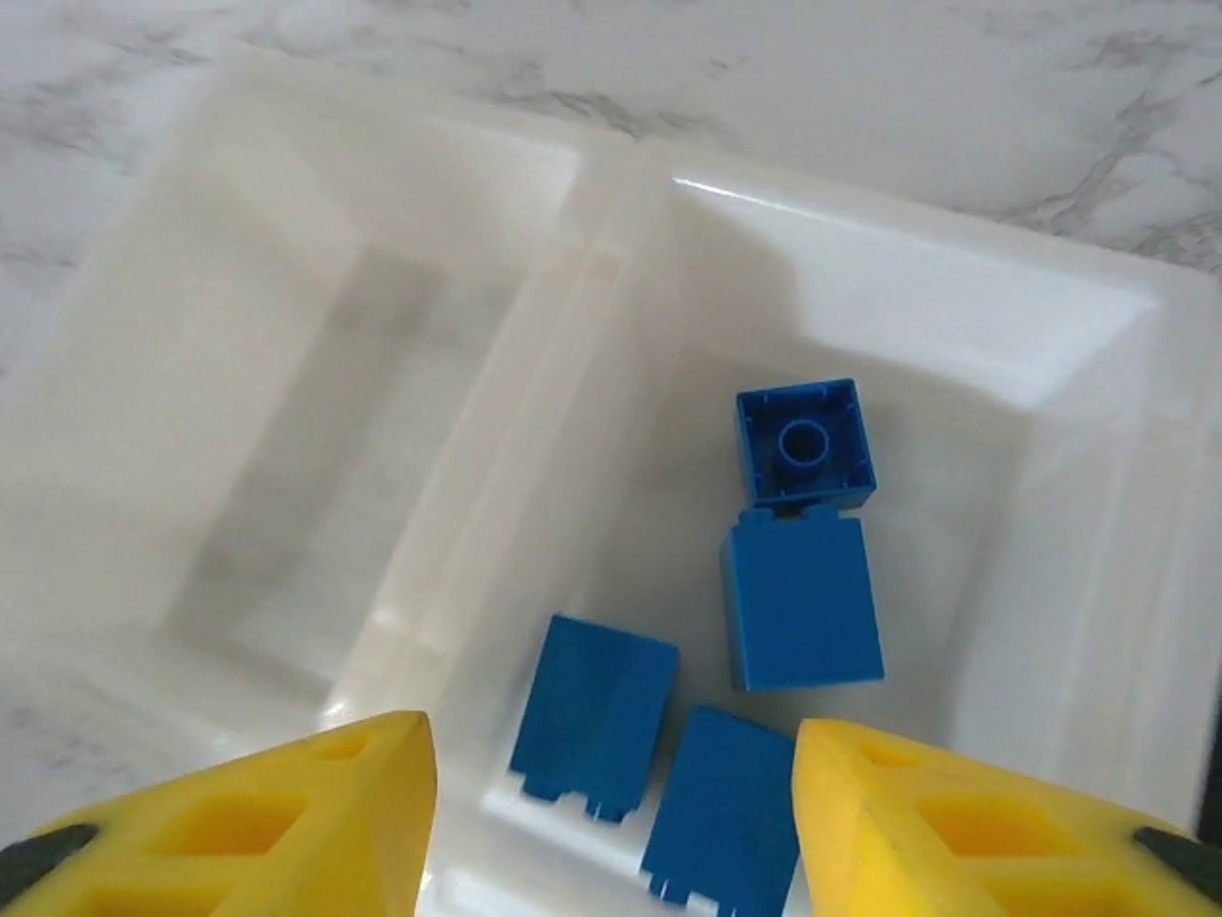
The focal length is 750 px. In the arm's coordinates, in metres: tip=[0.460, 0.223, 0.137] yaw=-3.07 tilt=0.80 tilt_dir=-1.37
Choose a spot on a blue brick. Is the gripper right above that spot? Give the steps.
Blue brick: pixel (795, 574)
Where the gripper would land: (668, 751)
Error right in the image: about 0.031 m
Error up in the image: about 0.040 m
Image right, in the arm's axes = (cos(yaw), sin(yaw)) = (cos(-3.07), sin(-3.07)) = (-0.997, -0.072)
Image up, in the arm's axes = (-sin(yaw), cos(yaw)) = (0.072, -0.997)
Move = error right * image right + error up * image up = 0.031 * (-0.997, -0.072) + 0.040 * (0.072, -0.997) = (-0.028, -0.042) m
Target = tip + move = (0.460, 0.223) + (-0.028, -0.042) = (0.432, 0.181) m
Length of the move = sqrt((-0.028)^2 + (-0.042)^2) = 0.050 m
Lined up (within 0.02 m)? 0.050 >= 0.02, so no
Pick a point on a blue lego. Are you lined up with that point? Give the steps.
Blue lego: pixel (592, 721)
Where the gripper would land: (668, 751)
Error right in the image: about -0.018 m
Error up in the image: about 0.007 m
Image right, in the arm's axes = (cos(yaw), sin(yaw)) = (cos(-3.07), sin(-3.07)) = (-0.997, -0.072)
Image up, in the arm's axes = (-sin(yaw), cos(yaw)) = (0.072, -0.997)
Move = error right * image right + error up * image up = -0.018 * (-0.997, -0.072) + 0.007 * (0.072, -0.997) = (0.018, -0.006) m
Target = tip + move = (0.460, 0.223) + (0.018, -0.006) = (0.478, 0.217) m
Length of the move = sqrt(0.018^2 + (-0.006)^2) = 0.019 m
Lined up (within 0.02 m)? 0.019 < 0.02, so yes
